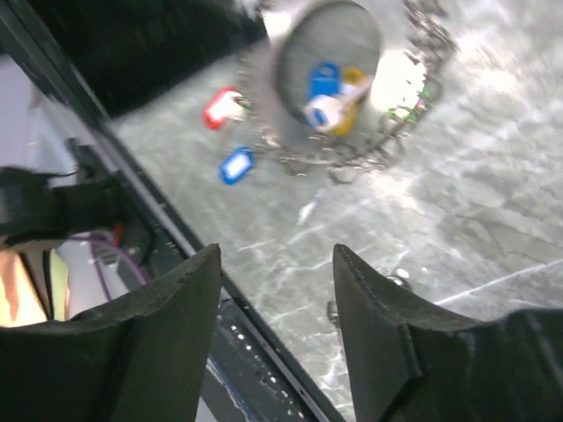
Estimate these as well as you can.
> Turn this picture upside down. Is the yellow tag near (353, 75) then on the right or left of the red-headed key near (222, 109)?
left
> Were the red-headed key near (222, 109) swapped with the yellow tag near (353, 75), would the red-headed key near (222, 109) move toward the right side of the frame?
yes
